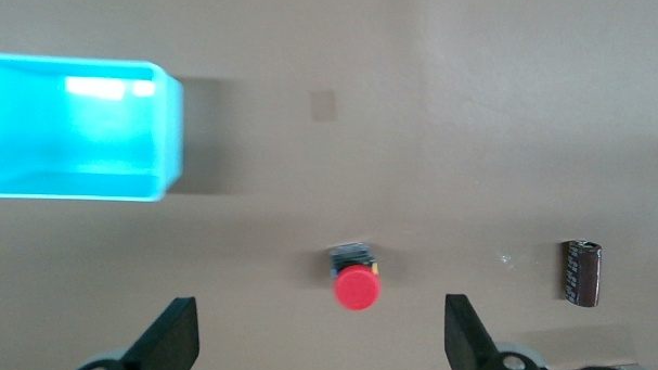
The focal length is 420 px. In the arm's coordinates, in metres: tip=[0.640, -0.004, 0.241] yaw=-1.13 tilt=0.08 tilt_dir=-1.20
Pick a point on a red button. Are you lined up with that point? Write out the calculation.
Red button: pixel (358, 285)
Going straight down, the gripper lands at: (319, 186)
Error right in the image ≈ 0.029 m
Error up in the image ≈ -0.069 m
Image right, in the arm's axes = (cos(yaw), sin(yaw)) = (cos(-1.13), sin(-1.13)) = (0.427, -0.904)
Image up, in the arm's axes = (-sin(yaw), cos(yaw)) = (0.904, 0.427)
Move = error right × image right + error up × image up = 0.029 × (0.427, -0.904) + (-0.069) × (0.904, 0.427) = (-0.050, -0.056) m
Goal = tip + move = (0.640, -0.004) + (-0.050, -0.056) = (0.590, -0.060) m
Distance to move = √((-0.050)² + (-0.056)²) = 0.075 m
Lined up (within 0.02 m)? 0.075 ≥ 0.02, so no
